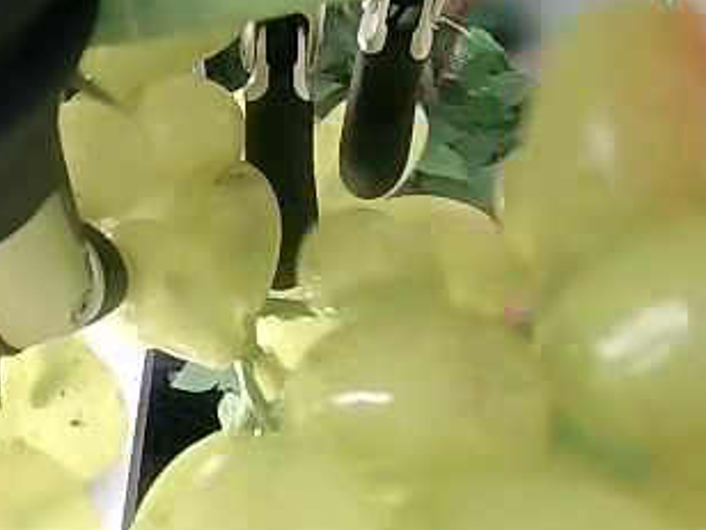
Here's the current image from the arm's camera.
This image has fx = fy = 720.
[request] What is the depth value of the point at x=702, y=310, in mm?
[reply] Around 98 mm.
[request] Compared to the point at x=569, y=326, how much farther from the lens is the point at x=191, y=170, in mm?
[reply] Around 24 mm.
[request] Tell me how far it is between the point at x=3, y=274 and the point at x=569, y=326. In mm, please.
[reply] Around 73 mm.
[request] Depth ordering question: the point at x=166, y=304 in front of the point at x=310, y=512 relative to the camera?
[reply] No.
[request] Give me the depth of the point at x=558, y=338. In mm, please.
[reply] Around 105 mm.
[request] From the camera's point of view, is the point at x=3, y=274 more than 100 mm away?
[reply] No.
